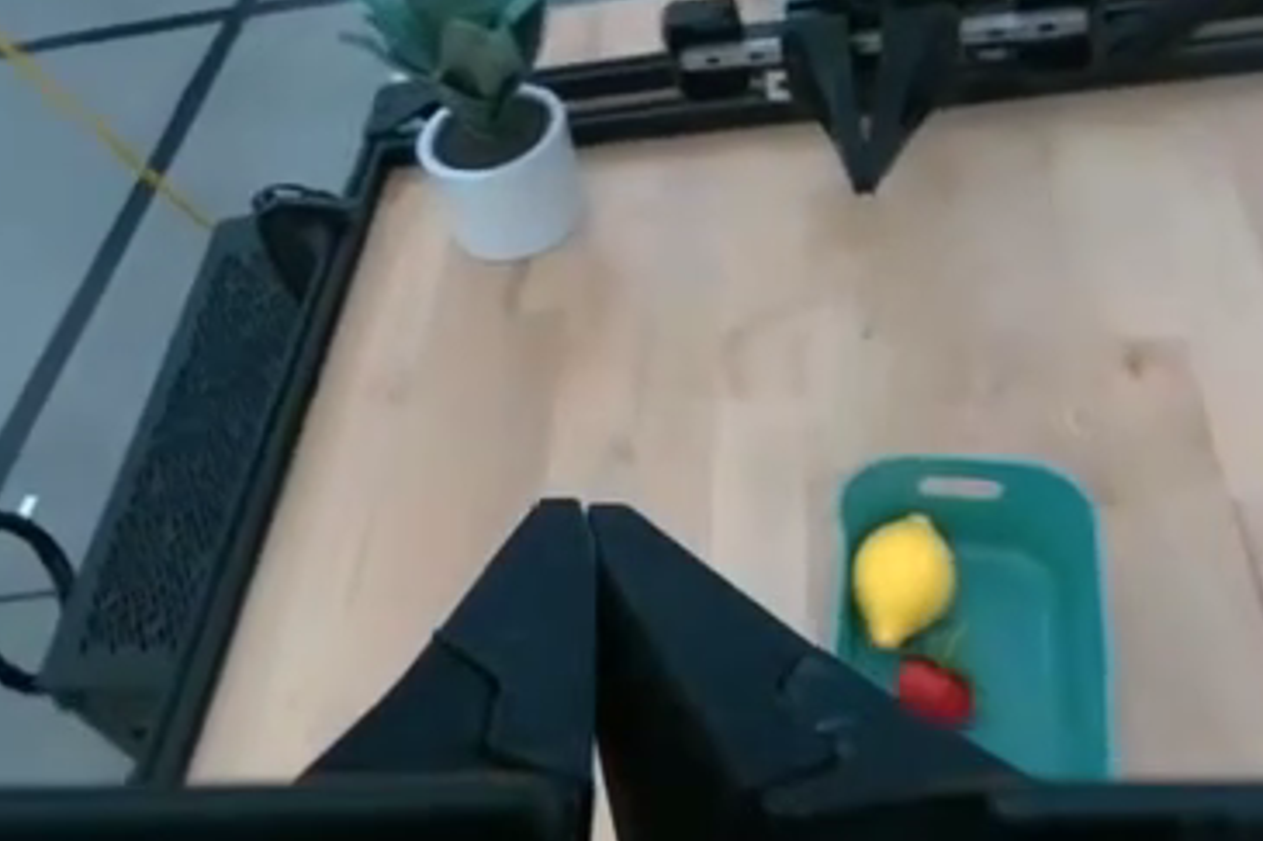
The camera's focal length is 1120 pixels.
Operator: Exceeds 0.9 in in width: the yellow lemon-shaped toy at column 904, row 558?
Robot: Yes
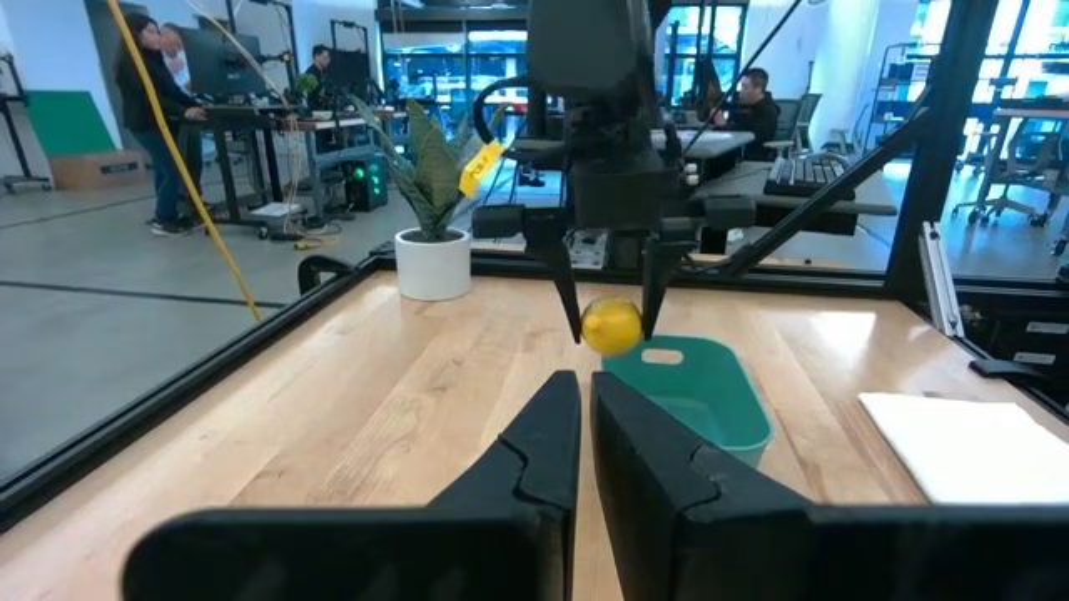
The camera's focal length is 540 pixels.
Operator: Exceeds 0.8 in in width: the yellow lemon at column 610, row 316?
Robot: Yes
